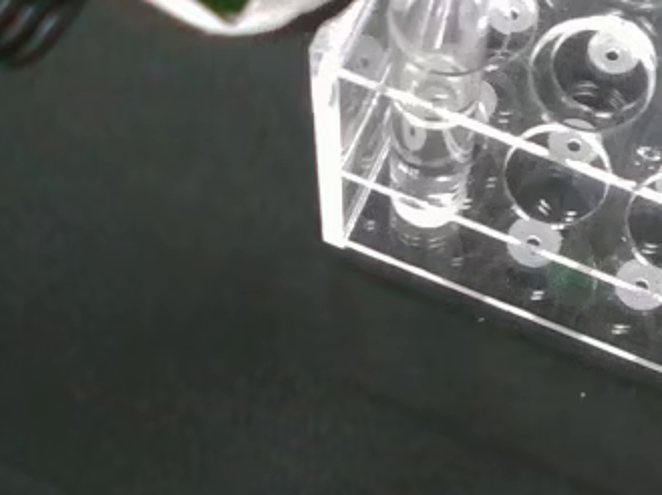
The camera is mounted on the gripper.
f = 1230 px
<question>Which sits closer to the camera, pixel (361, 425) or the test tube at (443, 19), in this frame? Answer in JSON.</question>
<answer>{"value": "test tube at (443, 19)"}</answer>
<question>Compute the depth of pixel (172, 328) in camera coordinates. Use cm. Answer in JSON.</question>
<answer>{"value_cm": 25.8}</answer>
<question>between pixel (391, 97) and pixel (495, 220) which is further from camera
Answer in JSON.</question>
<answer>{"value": "pixel (495, 220)"}</answer>
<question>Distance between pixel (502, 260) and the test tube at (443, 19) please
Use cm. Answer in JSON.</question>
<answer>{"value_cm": 7.1}</answer>
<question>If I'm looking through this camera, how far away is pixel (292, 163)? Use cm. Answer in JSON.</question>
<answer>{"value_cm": 27.2}</answer>
